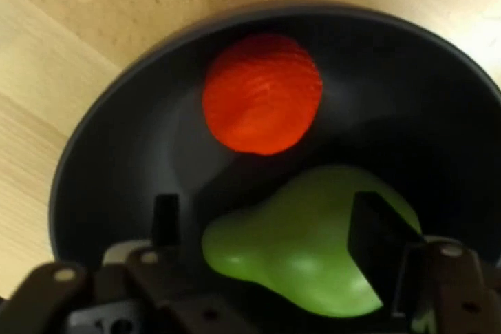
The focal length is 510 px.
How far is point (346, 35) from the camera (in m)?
0.168
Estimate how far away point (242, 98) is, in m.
0.167
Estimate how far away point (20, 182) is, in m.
0.252
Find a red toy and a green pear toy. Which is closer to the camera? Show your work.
Red toy: pixel (263, 94), depth ~ 16.5 cm
Green pear toy: pixel (307, 241), depth ~ 19.8 cm
Depths: 16.5 < 19.8
Closer: red toy
